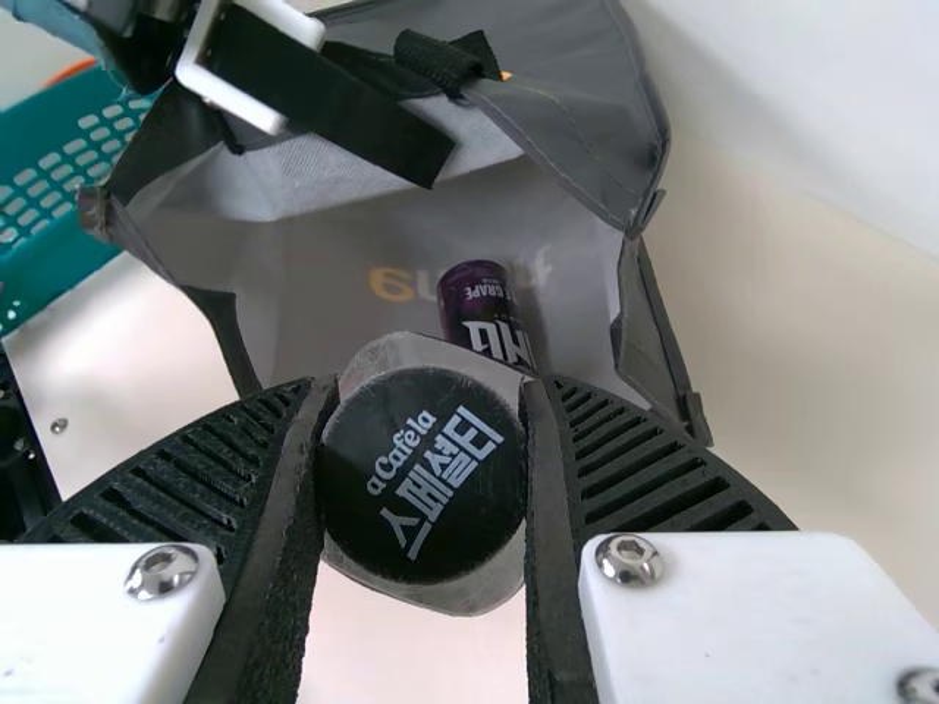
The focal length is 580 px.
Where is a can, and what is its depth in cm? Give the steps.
Pixel: (480, 321)
Opposite edges: (443, 330), (517, 312)
Apparent size = sqrt((517 - 443)^2 + (330 - 312)^2) = 76 px
Real size ≈ 5.0 cm
Depth = focal length * real size / apparent size = 580 * 5.0 / 76 = 38.2 cm
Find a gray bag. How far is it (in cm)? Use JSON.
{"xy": [308, 253], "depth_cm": 42.4}
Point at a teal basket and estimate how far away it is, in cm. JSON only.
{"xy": [63, 138], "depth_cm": 68.3}
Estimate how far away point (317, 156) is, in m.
0.233
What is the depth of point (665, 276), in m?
0.441
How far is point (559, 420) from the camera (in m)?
0.100
